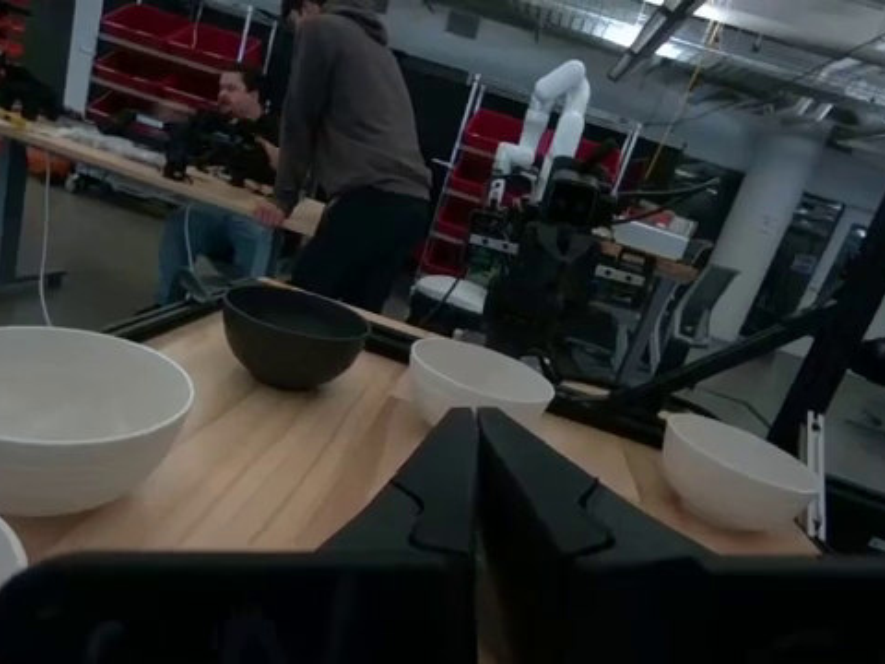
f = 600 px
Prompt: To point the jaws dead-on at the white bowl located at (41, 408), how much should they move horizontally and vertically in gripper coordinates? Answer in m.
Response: Move 0.268 m left and 0.122 m down.

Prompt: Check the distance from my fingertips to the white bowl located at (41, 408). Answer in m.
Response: Estimated at 0.390 m.

